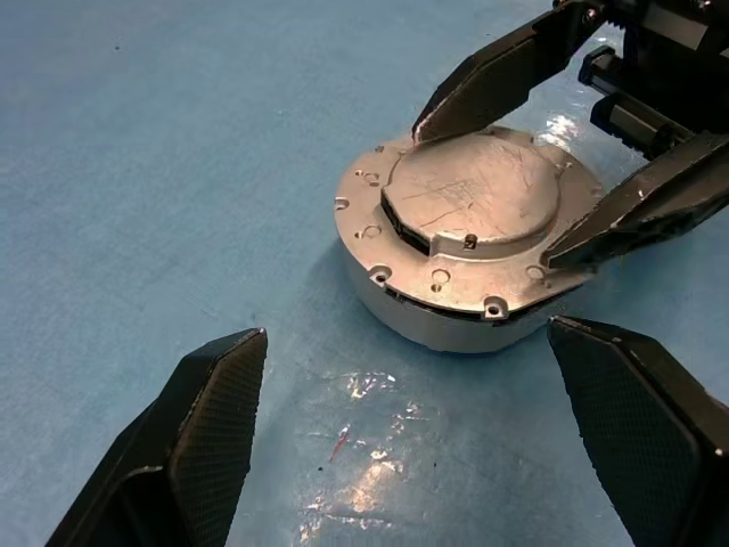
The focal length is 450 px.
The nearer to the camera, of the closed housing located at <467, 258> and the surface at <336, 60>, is the closed housing located at <467, 258>.
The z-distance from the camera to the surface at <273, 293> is 18 cm.
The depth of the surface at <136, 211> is 20 cm.
